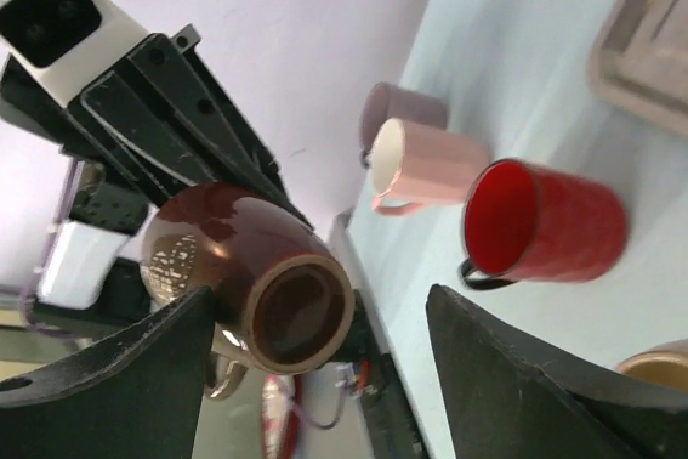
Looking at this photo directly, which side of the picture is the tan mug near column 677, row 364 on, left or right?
right

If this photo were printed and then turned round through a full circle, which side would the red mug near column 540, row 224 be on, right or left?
right

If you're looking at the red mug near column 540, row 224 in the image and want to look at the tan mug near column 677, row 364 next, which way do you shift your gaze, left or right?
right

